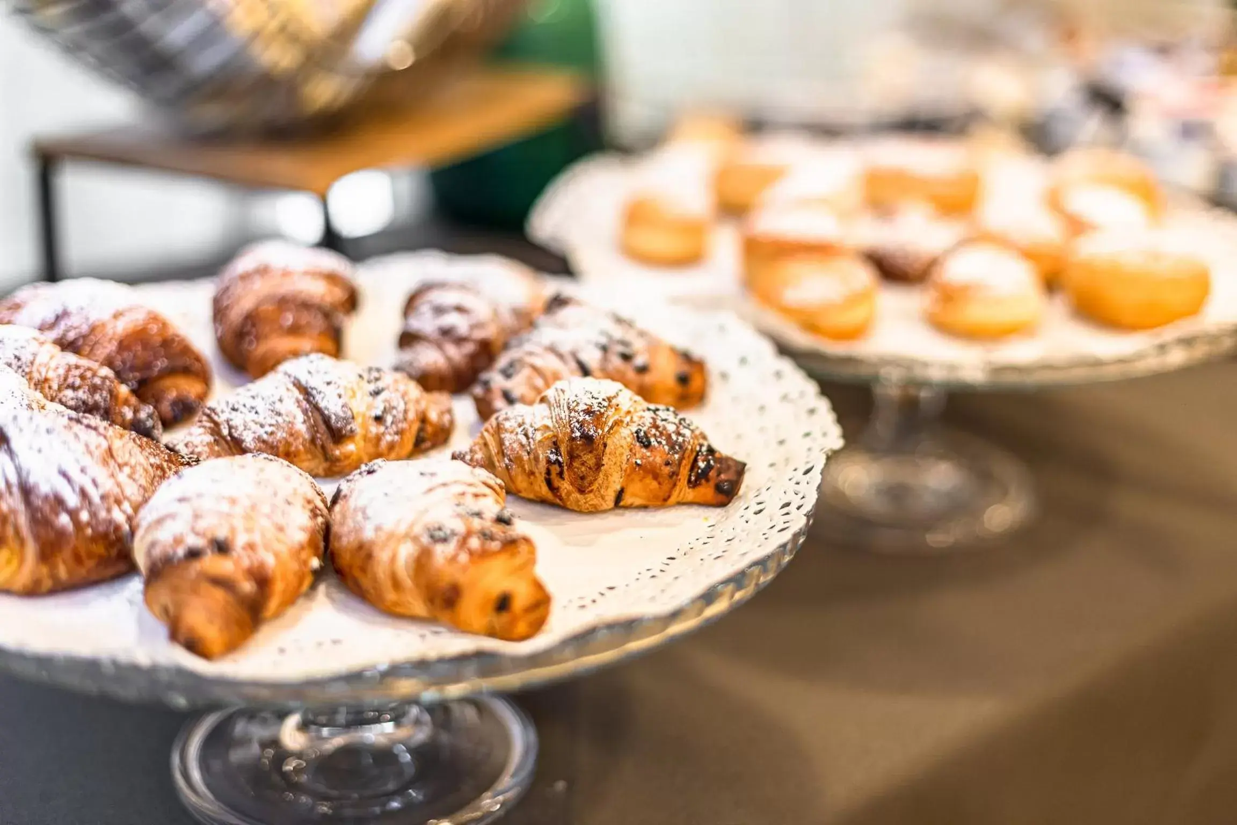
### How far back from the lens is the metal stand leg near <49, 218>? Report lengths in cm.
102.5 cm

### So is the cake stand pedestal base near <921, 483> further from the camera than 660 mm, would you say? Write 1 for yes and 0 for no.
1

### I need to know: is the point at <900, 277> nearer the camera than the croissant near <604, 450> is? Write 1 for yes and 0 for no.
0

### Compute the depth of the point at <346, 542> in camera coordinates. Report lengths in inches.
25.0 in

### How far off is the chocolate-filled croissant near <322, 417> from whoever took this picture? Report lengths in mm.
708 mm

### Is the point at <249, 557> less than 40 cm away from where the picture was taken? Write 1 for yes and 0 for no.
0

